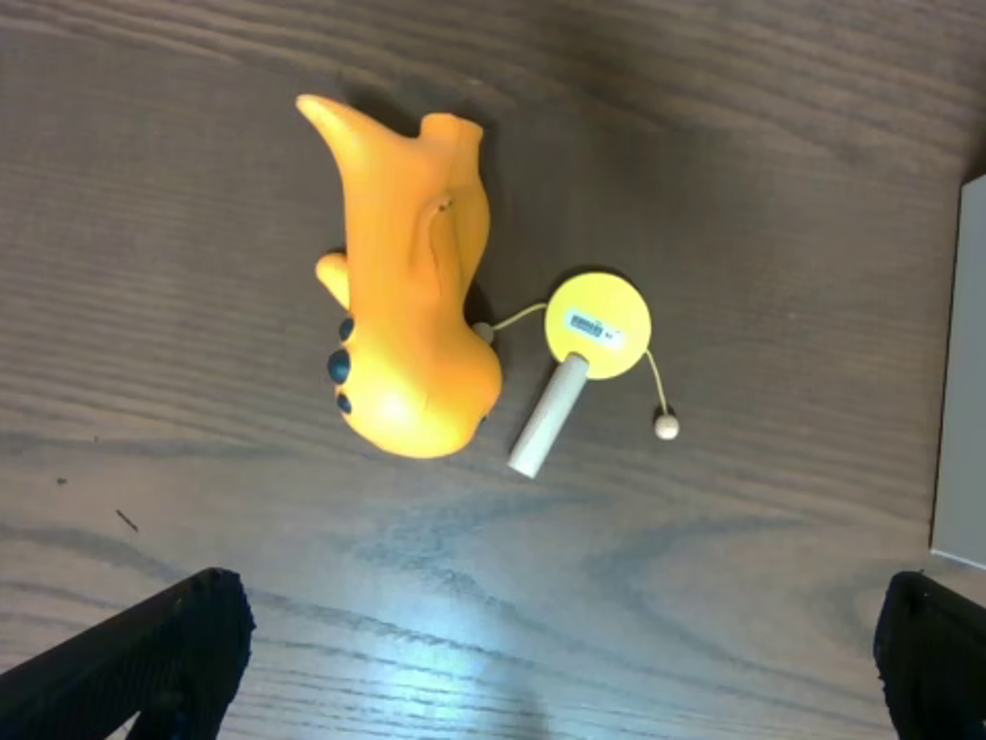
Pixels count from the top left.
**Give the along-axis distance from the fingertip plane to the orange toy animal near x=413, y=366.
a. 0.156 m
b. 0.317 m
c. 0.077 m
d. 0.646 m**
a

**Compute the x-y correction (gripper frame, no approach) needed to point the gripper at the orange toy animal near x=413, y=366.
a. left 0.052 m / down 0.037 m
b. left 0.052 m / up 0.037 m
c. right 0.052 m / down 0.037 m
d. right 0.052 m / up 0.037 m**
a

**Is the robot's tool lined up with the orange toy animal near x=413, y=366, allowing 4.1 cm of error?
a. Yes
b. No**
b

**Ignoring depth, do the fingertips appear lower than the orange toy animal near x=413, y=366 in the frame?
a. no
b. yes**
b

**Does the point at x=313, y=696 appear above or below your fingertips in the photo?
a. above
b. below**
b

